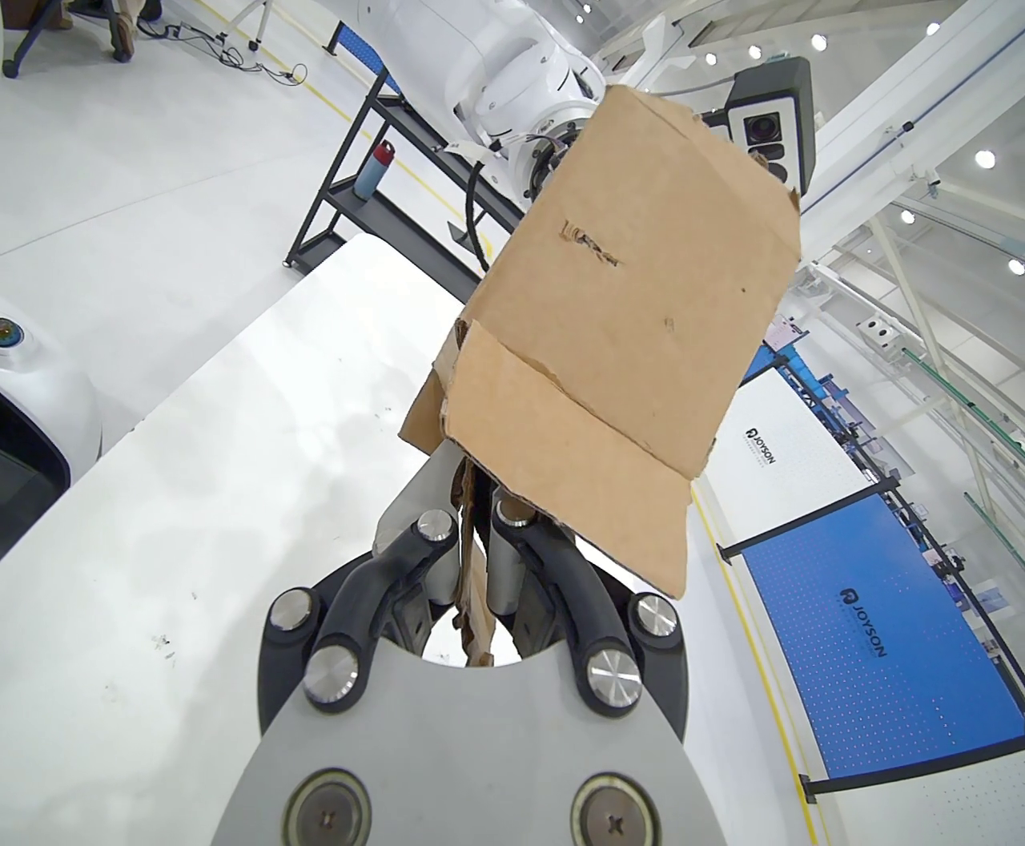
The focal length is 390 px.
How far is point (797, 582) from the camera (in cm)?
229.9
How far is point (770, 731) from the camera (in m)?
1.83
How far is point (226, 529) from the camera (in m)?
0.26
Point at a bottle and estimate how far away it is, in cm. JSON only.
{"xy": [376, 169], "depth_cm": 126.1}
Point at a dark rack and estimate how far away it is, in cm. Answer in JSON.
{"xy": [359, 215], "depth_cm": 121.0}
